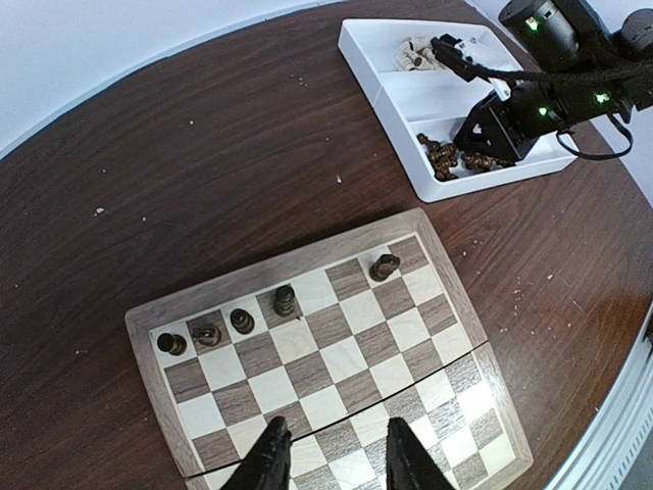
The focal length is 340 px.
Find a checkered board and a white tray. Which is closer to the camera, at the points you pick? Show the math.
Checkered board: at (361, 339), depth ≈ 27.3 cm
White tray: at (430, 102), depth ≈ 40.4 cm
Depths: 27.3 < 40.4
Answer: checkered board
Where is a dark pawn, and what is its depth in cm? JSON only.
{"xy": [386, 264], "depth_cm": 26.1}
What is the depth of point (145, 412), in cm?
24.4
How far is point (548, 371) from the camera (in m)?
0.32
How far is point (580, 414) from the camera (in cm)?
30.7
